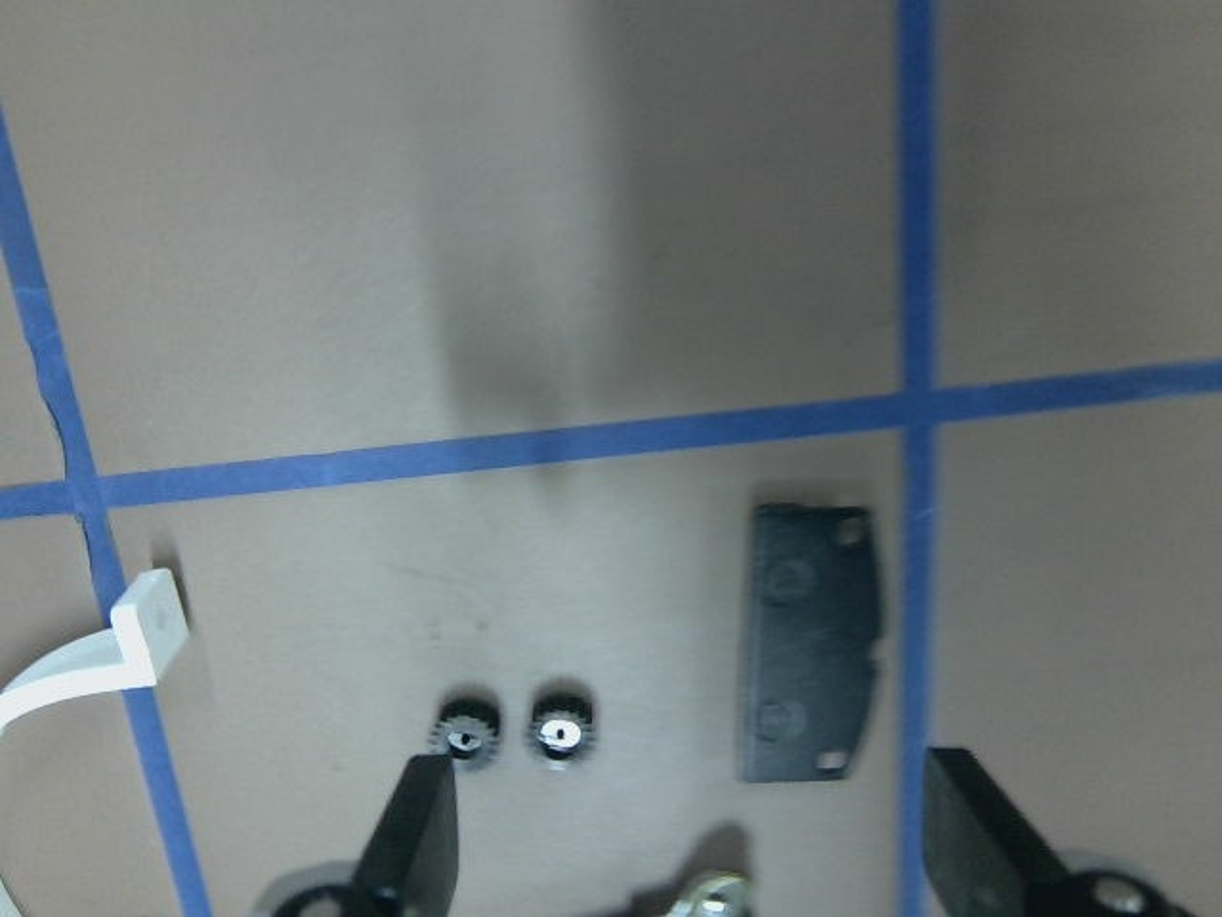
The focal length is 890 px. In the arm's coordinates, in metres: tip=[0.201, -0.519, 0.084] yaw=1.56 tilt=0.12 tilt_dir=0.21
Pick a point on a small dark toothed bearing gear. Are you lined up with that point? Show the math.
Small dark toothed bearing gear: at (562, 721)
Spot straight below the gripper: (649, 570)
Gap right in the image: about -0.028 m
Gap up in the image: about -0.047 m
Image right, in the arm's axes = (cos(yaw), sin(yaw)) = (cos(1.56), sin(1.56)) = (0.011, 1.000)
Image up, in the arm's axes = (-sin(yaw), cos(yaw)) = (-1.000, 0.011)
Move = gap right * image right + gap up * image up = -0.028 * (0.011, 1.000) + (-0.047) * (-1.000, 0.011) = (0.047, -0.029) m
Target = tip + move = (0.201, -0.519) + (0.047, -0.029) = (0.248, -0.548) m
Length of the move = sqrt(0.047^2 + (-0.029)^2) = 0.055 m
Lined up (within 0.02 m)? 0.055 >= 0.02, so no
